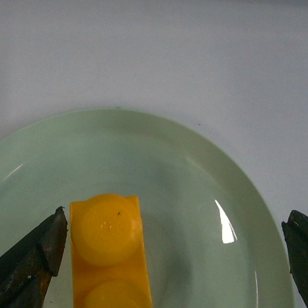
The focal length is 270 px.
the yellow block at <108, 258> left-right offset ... Left: 2 centimeters
